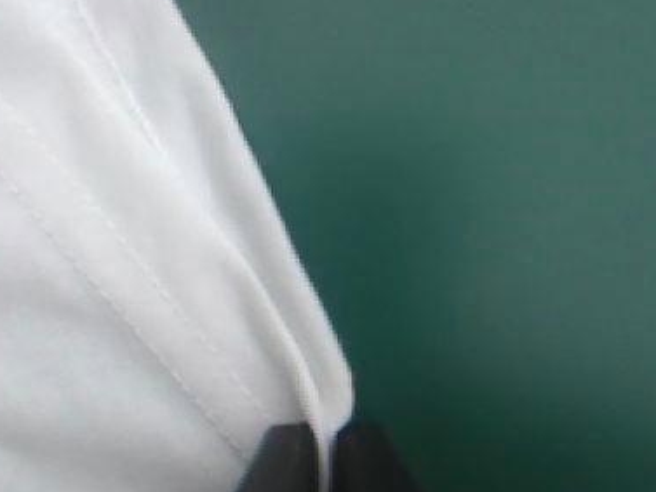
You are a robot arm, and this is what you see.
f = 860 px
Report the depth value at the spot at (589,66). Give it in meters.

0.10 m

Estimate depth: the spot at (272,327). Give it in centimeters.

11 cm

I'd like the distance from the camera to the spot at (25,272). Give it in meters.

0.11 m

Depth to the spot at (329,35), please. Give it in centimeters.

10 cm

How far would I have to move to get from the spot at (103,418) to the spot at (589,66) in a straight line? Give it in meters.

0.07 m

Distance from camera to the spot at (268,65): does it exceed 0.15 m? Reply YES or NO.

NO

